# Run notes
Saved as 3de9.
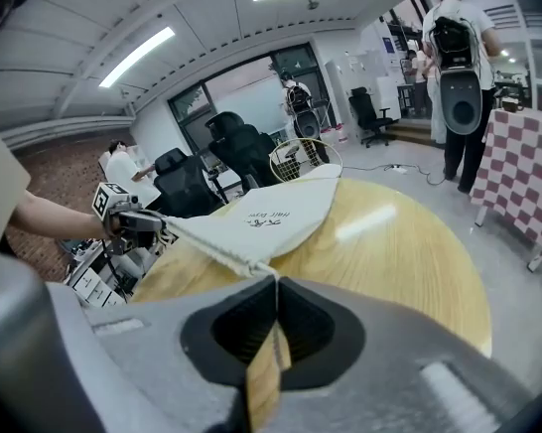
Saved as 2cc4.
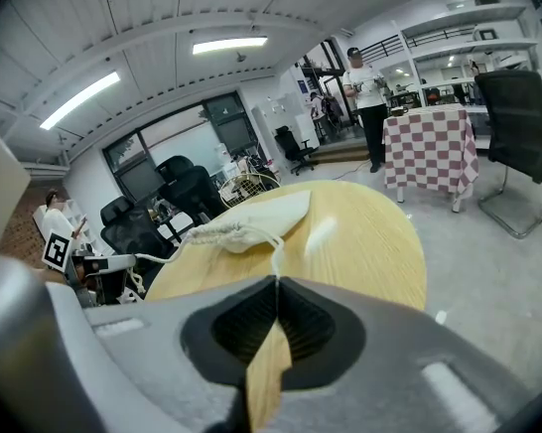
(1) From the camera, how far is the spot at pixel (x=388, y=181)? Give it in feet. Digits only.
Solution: 3.8
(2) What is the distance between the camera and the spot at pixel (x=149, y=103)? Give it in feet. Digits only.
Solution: 7.4
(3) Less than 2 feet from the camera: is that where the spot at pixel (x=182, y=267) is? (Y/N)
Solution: Y.
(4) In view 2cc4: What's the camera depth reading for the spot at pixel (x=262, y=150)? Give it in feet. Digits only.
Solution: 13.9
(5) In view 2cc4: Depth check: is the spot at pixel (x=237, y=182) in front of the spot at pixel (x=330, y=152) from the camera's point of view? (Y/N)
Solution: Y.
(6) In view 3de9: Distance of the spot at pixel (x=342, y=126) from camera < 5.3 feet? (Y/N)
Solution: N.
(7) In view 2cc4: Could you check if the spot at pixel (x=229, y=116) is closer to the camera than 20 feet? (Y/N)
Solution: Y.
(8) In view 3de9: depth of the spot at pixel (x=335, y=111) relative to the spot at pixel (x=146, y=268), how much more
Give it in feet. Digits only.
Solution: 4.1
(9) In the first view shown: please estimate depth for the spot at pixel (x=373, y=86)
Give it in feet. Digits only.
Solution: 7.6
